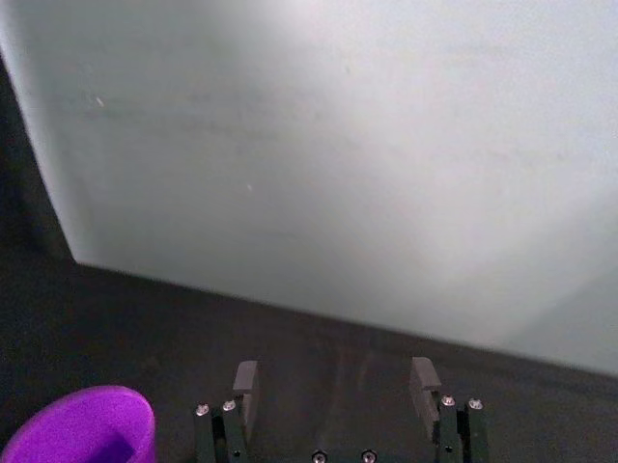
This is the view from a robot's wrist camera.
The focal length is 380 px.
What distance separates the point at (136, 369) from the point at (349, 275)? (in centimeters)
Just about 45.5 centimeters.
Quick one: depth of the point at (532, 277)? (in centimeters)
Roughly 62.6 centimeters from the viewpoint.
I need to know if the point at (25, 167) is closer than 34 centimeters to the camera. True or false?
false
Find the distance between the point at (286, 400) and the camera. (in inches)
About 12.2 inches from the camera.
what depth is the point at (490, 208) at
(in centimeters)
Roughly 60.5 centimeters.
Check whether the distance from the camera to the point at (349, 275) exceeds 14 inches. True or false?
true
